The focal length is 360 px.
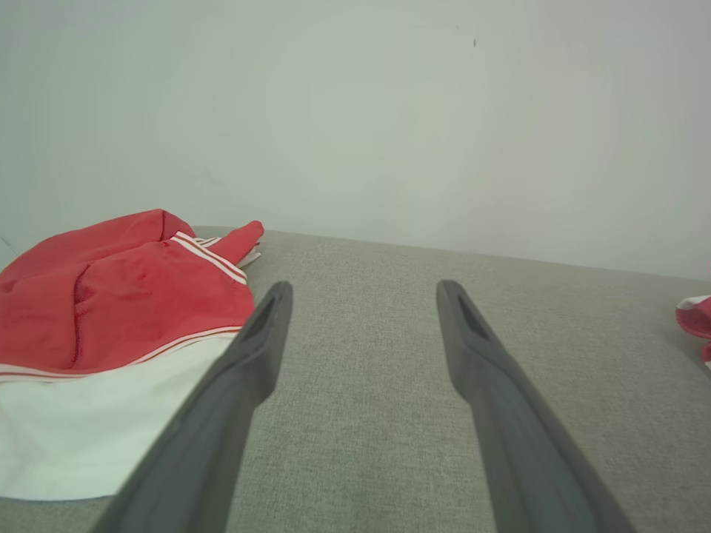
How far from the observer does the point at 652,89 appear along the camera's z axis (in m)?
0.491

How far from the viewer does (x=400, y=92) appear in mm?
533

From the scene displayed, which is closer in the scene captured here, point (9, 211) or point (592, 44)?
point (592, 44)

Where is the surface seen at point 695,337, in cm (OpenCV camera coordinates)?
(30.9, 6.4, 30.4)

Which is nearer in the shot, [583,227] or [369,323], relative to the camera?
[369,323]

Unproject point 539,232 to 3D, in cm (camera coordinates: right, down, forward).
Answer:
(31.1, -5.8, 59.5)

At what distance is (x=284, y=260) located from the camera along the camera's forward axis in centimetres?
38.9

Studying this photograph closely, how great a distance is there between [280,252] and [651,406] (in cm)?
35.5

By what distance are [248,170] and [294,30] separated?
8.56 inches

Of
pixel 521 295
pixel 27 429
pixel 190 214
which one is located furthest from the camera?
pixel 190 214

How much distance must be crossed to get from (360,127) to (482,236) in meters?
0.270

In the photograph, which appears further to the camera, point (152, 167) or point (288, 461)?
point (152, 167)

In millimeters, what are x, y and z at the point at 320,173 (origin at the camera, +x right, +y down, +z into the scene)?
(-55, -152, 597)

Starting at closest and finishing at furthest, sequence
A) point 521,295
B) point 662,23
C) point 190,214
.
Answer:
point 521,295 → point 662,23 → point 190,214

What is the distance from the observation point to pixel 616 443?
0.674ft

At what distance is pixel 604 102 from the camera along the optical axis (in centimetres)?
50.6

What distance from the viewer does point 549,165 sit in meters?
0.550

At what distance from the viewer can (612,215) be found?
570 mm

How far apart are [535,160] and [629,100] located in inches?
5.72

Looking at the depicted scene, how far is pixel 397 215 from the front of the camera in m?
0.612

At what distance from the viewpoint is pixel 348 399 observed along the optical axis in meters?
0.225

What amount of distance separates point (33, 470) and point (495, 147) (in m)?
0.605

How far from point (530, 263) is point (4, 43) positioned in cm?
87.1
